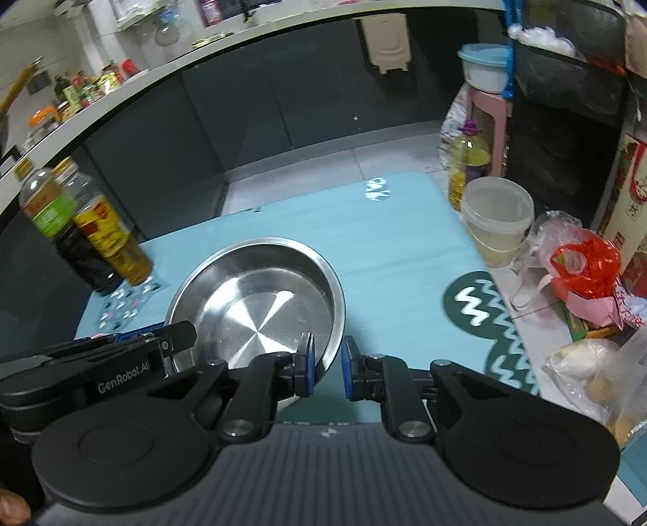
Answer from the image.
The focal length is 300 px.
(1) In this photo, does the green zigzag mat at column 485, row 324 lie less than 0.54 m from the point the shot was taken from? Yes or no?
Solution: Yes
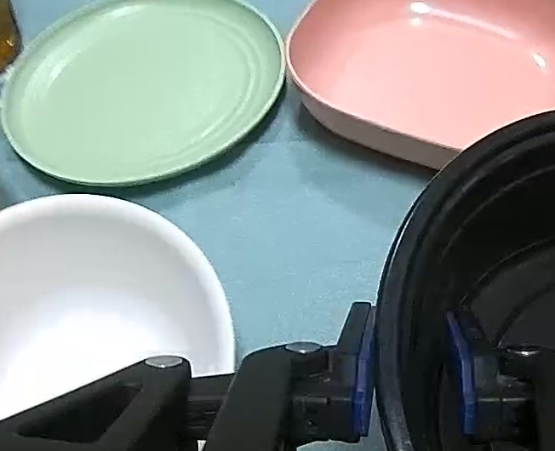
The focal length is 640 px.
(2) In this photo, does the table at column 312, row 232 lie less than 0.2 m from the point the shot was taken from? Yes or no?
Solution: No
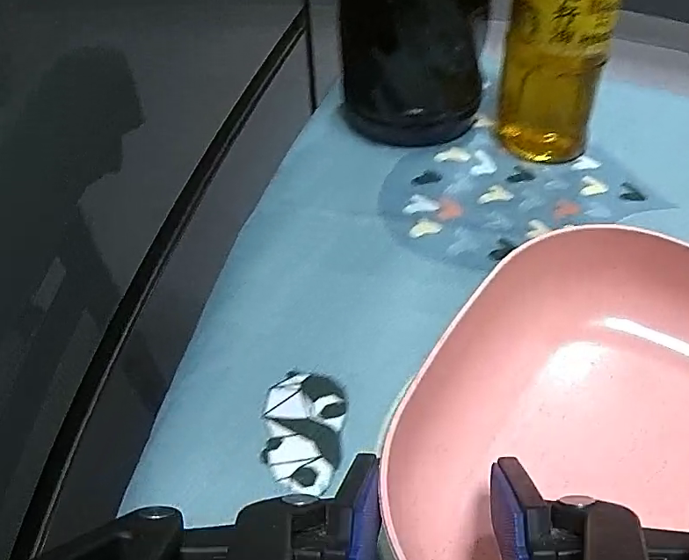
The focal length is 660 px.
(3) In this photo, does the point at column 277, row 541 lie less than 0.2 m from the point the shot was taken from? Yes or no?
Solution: Yes
